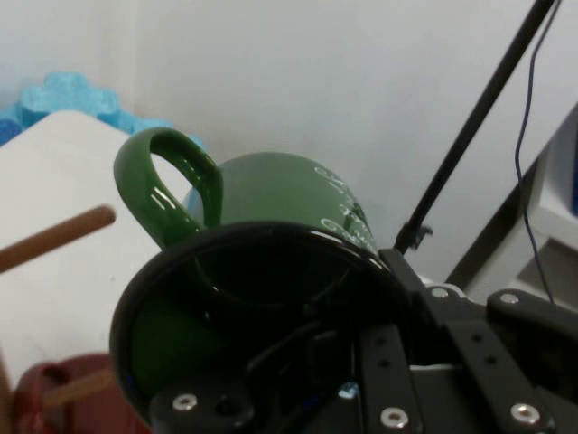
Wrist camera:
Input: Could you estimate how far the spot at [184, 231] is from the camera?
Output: Measured from the camera, the spot at [184, 231] is 144 millimeters away.
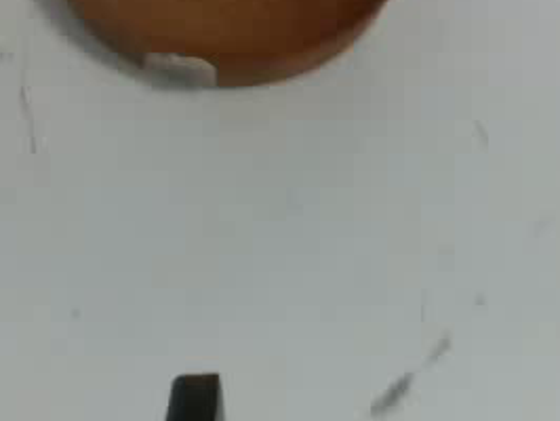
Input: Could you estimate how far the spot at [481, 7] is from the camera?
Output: Measured from the camera, the spot at [481, 7] is 531 millimeters away.
